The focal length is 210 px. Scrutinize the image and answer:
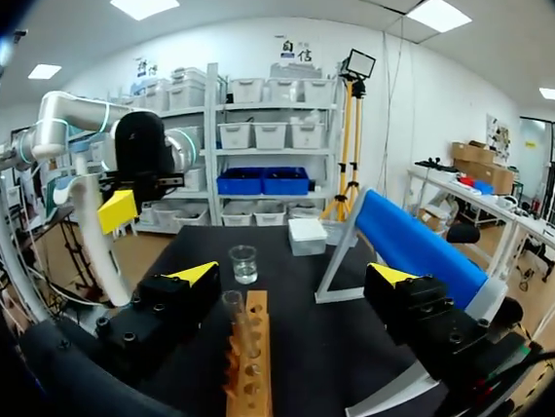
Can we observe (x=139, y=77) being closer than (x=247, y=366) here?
No

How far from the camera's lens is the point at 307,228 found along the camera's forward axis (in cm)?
64.2

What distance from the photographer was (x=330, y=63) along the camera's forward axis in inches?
75.52

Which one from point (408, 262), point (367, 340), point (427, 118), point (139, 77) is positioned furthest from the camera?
point (427, 118)

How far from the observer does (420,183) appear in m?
2.39

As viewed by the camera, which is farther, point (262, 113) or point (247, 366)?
point (262, 113)

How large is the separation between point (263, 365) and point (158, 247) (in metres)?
2.15

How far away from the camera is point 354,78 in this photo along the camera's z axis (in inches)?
54.68

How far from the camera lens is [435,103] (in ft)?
6.62

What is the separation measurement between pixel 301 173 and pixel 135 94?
2510mm

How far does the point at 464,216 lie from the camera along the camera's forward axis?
2101mm

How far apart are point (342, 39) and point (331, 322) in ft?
9.10

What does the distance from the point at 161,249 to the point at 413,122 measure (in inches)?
136.42

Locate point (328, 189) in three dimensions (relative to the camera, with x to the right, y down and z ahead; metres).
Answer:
(0.510, -0.188, 2.006)

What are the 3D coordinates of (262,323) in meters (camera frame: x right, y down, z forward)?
(-0.027, 0.183, 0.289)

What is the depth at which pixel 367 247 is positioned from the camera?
0.62m

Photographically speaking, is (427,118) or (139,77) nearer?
(139,77)

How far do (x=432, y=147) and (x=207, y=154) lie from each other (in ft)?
9.72

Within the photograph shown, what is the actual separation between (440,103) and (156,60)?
4079mm

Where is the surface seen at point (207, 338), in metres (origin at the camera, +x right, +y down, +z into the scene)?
(-0.143, 0.260, 0.334)

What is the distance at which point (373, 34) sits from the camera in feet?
5.63

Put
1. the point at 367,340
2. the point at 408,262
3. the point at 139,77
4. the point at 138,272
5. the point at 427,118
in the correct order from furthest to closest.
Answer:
the point at 427,118 → the point at 139,77 → the point at 138,272 → the point at 367,340 → the point at 408,262

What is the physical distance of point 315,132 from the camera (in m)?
1.67
